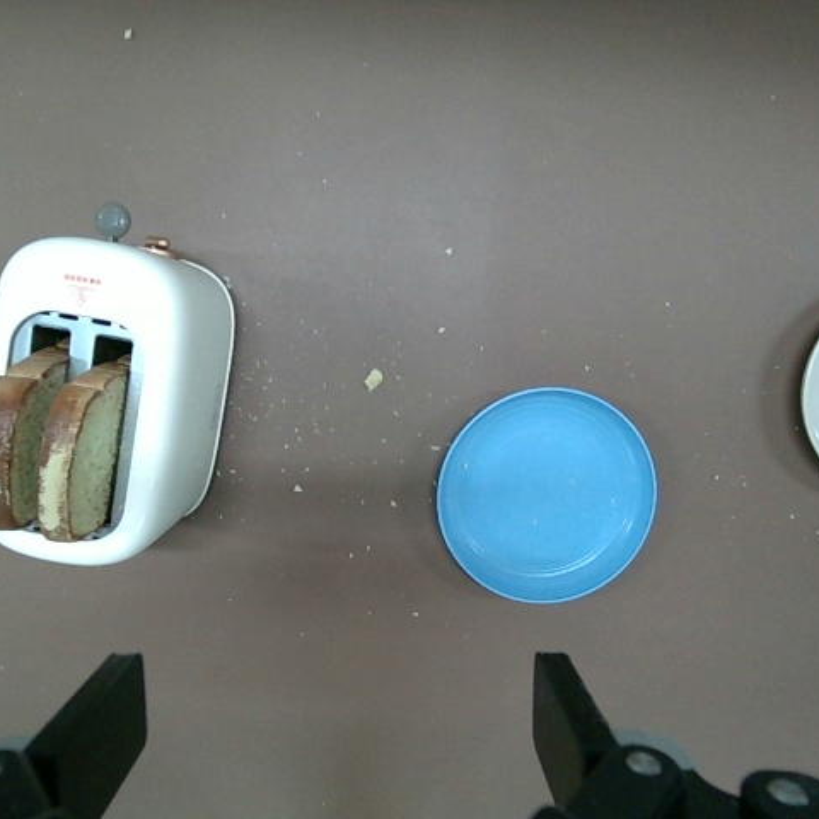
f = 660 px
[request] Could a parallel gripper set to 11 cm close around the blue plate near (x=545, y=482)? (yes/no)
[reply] no
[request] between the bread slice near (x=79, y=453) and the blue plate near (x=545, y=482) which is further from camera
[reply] blue plate
